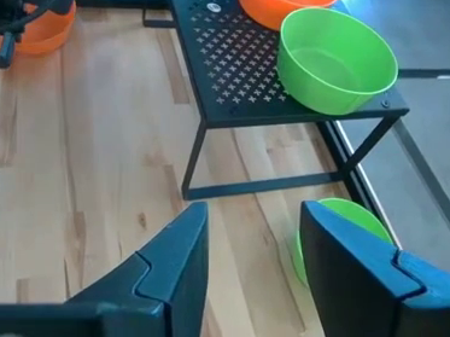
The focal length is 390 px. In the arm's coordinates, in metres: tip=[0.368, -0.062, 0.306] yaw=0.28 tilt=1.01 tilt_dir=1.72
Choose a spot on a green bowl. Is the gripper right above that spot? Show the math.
Green bowl: pixel (337, 60)
Spot straight below the gripper: below the image
Gap right in the image ≈ 0.142 m
Gap up in the image ≈ 0.285 m
Image right, in the arm's axes = (cos(yaw), sin(yaw)) = (cos(0.28), sin(0.28)) = (0.961, 0.276)
Image up, in the arm's axes = (-sin(yaw), cos(yaw)) = (-0.276, 0.961)
Move = gap right × image right + gap up × image up = 0.142 × (0.961, 0.276) + 0.285 × (-0.276, 0.961) = (0.058, 0.313) m
New position = tip + move = (0.368, -0.062) + (0.058, 0.313) = (0.426, 0.251) m
Length of the move = √(0.058² + 0.313²) = 0.318 m
Lined up (within 0.02 m)? 0.318 ≥ 0.02, so no
